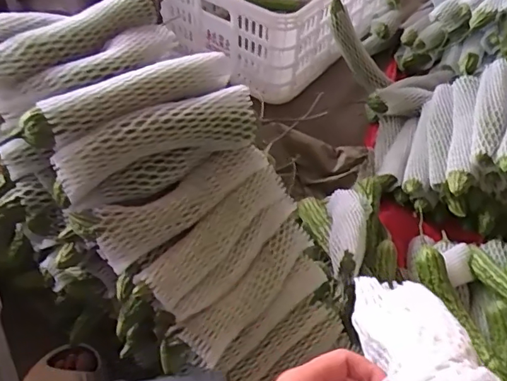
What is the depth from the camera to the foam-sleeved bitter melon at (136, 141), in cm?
55.8
